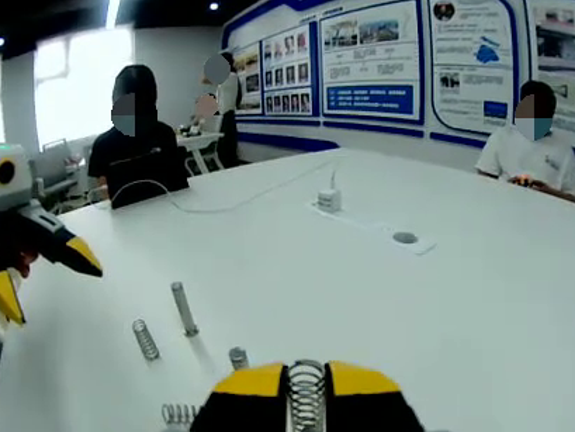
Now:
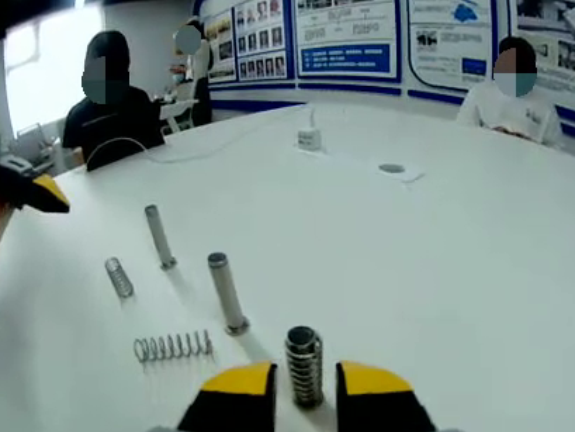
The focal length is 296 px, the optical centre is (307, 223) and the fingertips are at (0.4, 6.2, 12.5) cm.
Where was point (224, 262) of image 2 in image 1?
[243, 358]
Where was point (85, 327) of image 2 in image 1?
[113, 382]
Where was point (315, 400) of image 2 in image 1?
out of view
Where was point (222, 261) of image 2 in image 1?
[242, 356]
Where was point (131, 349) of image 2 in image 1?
[159, 412]
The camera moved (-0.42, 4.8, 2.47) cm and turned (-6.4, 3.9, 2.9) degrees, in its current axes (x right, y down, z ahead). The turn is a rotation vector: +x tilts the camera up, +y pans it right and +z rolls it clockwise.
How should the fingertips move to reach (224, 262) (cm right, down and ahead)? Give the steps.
Same point in image 1: (243, 358)
Lens distortion: too large to triangulate
Estimated depth ≈ 15.7 cm
Right of the camera = (x - centre x) · depth / focal length = (224 - 307) · 15.7 / 296 = -4.4 cm
Down from the camera = (y - centre y) · depth / focal length = (262 - 223) · 15.7 / 296 = 2.1 cm
Offset = (right, down, depth) - fingertips = (-4.4, 2.1, 15.7) - (0.4, 6.2, 12.5) = (-4.8, -4.1, 3.2) cm
Is that point where the fingertips would close? no
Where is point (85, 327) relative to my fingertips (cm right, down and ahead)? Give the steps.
Same point in image 1: (113, 382)
Lens distortion: too large to triangulate
Estimated depth ≈ 17.7 cm
Right of the camera ≈ -17.8 cm
Down from the camera ≈ 8.3 cm
Offset = (right, down, depth) - fingertips = (-17.8, 8.3, 17.7) - (0.4, 6.2, 12.5) = (-18.2, 2.1, 5.2) cm
Is that point where the fingertips would close? no
